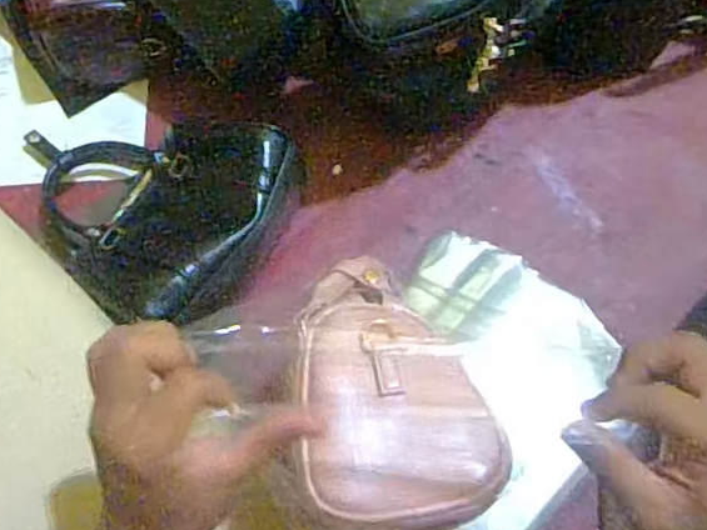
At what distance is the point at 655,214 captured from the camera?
76.6cm

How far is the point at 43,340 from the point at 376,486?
0.311m

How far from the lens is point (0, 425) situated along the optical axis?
531mm

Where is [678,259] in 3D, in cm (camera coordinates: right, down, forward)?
(33.3, -0.6, 74.3)

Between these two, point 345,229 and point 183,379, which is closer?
point 183,379

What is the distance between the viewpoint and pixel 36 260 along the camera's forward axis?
59.6 centimetres

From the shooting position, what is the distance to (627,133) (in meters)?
0.804

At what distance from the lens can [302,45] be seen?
29.08 inches

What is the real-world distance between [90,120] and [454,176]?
1.336 ft

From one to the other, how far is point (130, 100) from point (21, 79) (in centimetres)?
12.5

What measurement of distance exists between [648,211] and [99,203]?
576 millimetres

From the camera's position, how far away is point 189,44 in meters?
0.737

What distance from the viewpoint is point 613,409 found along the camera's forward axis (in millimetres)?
354

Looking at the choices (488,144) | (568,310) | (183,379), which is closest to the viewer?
(183,379)

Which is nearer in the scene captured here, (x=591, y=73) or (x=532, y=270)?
(x=532, y=270)

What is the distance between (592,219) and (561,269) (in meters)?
0.070

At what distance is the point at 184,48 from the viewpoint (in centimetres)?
73.8

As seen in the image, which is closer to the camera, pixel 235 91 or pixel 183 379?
pixel 183 379

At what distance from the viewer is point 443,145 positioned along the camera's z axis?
77.6 cm

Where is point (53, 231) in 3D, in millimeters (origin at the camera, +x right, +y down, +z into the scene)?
(-308, -34, 731)

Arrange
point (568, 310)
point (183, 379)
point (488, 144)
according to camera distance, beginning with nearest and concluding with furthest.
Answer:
1. point (183, 379)
2. point (568, 310)
3. point (488, 144)

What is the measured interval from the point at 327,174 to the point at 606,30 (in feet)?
1.118

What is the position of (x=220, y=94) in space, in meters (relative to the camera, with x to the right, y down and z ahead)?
(-0.138, -0.178, 0.746)
